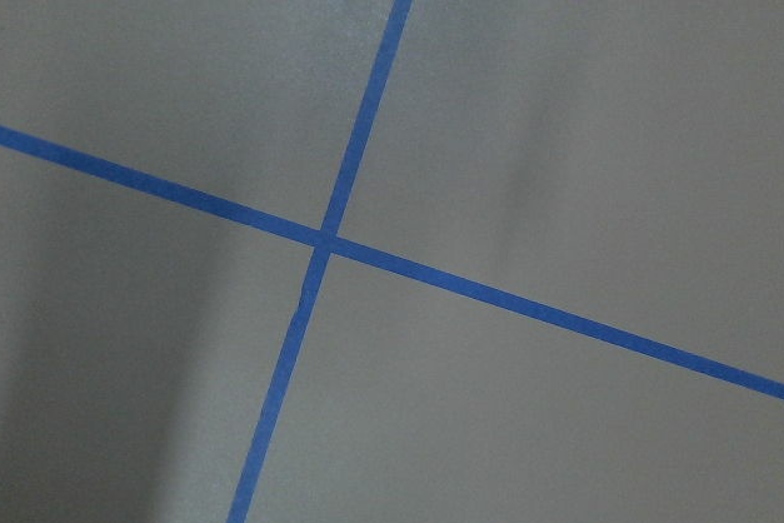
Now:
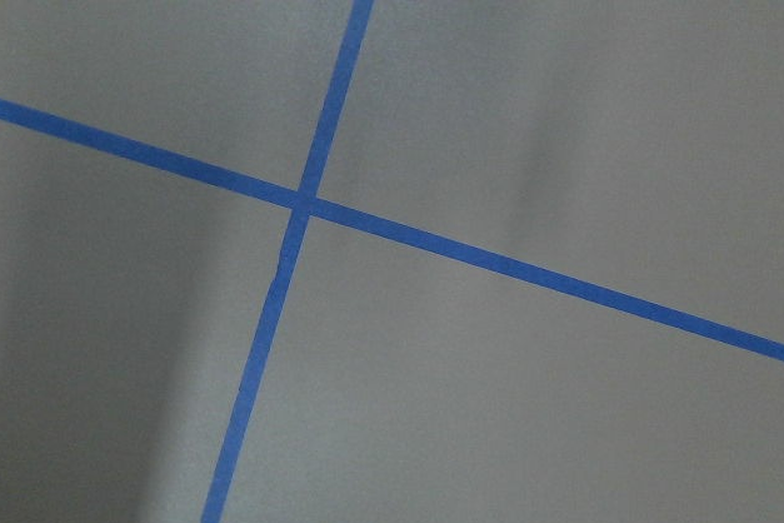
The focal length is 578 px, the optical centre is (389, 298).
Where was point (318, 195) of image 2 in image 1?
[338, 234]
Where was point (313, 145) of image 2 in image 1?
[335, 189]
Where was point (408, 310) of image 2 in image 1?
[419, 342]
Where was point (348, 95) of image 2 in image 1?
[368, 144]
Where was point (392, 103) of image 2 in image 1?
[408, 151]
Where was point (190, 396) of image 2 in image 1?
[215, 419]
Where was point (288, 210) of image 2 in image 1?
[310, 248]
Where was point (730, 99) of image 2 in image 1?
[718, 151]
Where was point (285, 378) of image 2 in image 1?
[304, 404]
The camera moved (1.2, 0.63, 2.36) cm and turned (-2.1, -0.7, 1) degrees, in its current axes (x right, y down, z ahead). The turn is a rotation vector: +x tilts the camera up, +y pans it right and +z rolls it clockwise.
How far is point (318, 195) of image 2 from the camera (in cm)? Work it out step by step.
Match in image 1: (338, 234)
Lens distortion: small
With the camera's turn undone = (338, 234) rotated by (2.1, 0.7, -1) degrees = (344, 213)
Disparity in x = 344 − 318 = 26 px
Pixels from centre = 344 − 389 = -45 px
Depth = (focal length × move right − pixels from centre × move ahead) / disparity = (578 × 1.2 − (-45) × 2.36) / 26 = (693.6 − (-106.2)) / 26 = 799.8 / 26 = 30.8 cm
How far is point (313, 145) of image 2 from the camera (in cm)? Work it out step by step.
Match in image 1: (335, 189)
Lens distortion: small
With the camera's turn undone = (335, 189) rotated by (2.1, 0.7, -1) degrees = (340, 168)
Disparity in x = 340 − 313 = 27 px
Pixels from centre = 340 − 389 = -49 px
Depth = (focal length × move right − pixels from centre × move ahead) / disparity = (578 × 1.2 − (-49) × 2.36) / 27 = (693.6 − (-115.64)) / 27 = 809.24 / 27 = 30.0 cm
